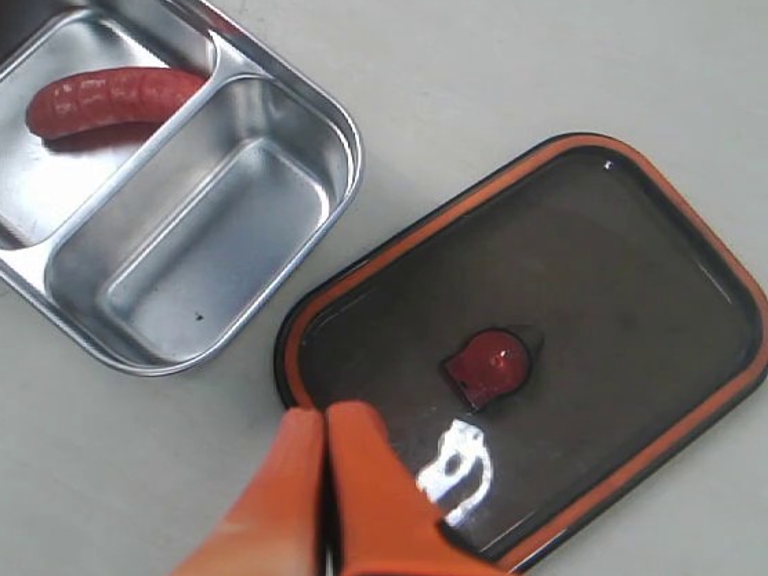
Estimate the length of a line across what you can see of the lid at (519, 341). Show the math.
Physical size ≈ 15.9 cm
Edge pixels: (423, 219), (632, 484)
Size in the image = √((632 - 423)² + (484 - 219)²) = 337 px
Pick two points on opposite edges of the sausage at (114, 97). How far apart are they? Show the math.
Physical size ≈ 2.7 cm
Edge pixels: (110, 70), (118, 123)
Size in the image = √((118 - 110)² + (123 - 70)²) = 54 px
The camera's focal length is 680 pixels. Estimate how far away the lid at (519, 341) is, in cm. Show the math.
Distance = focal length · physical size / size in the image = 680 · 15.9 / 337 = 32.1 cm
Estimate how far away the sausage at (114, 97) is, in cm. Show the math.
Distance = focal length · physical size / size in the image = 680 · 2.7 / 54 = 34.0 cm
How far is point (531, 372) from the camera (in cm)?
33.6
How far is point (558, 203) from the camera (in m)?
0.36
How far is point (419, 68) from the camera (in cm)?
38.9
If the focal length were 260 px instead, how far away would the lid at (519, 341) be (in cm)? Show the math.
Distance = focal length · physical size / size in the image = 260 · 15.9 / 337 = 12.3 cm
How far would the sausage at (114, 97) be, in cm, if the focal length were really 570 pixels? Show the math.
Distance = focal length · physical size / size in the image = 570 · 2.7 / 54 = 28.5 cm
